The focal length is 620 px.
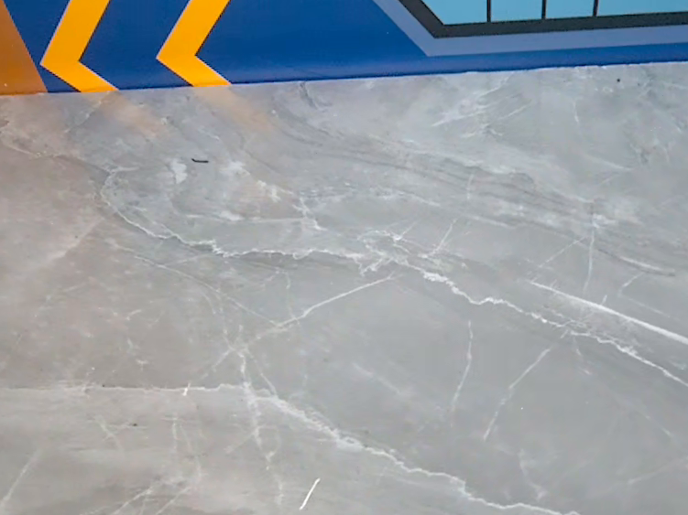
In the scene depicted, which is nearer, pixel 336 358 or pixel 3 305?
pixel 336 358

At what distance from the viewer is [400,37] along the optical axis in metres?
0.455

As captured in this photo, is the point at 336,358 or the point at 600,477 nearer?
the point at 600,477

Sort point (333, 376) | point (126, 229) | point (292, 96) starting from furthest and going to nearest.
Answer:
point (292, 96) > point (126, 229) > point (333, 376)

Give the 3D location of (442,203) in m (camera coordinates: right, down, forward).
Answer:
(0.052, -0.025, 0.318)

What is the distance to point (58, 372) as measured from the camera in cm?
27.1

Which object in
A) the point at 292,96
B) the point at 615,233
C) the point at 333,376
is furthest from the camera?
the point at 292,96

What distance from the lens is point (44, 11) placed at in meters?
0.484

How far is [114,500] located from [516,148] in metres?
0.253

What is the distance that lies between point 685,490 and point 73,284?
275 millimetres

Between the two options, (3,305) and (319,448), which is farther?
(3,305)

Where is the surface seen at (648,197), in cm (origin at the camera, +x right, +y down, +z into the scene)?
(15.4, -2.9, 29.6)

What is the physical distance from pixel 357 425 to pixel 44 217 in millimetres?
220

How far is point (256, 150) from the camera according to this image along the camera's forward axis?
0.380 meters

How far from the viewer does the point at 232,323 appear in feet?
0.907

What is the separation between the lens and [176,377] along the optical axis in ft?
0.848

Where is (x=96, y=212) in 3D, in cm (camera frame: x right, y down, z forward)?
(-12.3, -1.8, 35.5)

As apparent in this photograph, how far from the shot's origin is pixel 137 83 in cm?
50.5

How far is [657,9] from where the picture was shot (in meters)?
0.416

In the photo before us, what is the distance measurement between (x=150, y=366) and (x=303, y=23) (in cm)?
27.7

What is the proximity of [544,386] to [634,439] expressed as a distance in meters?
0.038

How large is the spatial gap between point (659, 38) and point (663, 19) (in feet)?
0.039

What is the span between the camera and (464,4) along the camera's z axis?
436 mm
